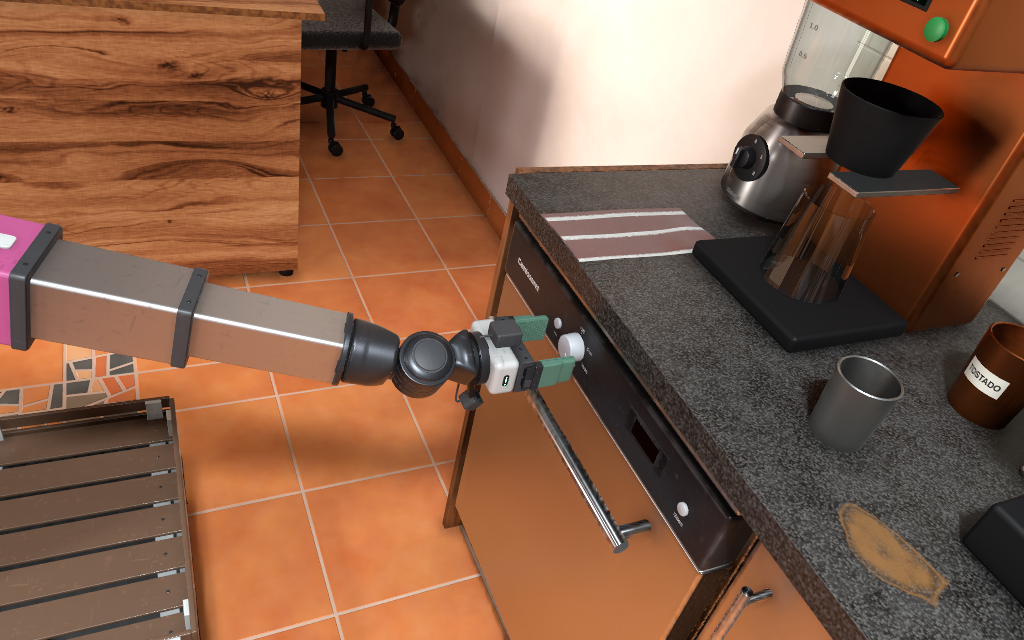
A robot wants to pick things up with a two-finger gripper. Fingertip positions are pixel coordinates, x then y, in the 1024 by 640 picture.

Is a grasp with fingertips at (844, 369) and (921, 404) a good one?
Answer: No

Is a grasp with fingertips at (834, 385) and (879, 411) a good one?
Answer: No

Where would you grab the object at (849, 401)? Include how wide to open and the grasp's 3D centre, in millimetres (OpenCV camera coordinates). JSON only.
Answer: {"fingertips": [[816, 375], [898, 421]], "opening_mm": 89, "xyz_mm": [358, 81, 784]}

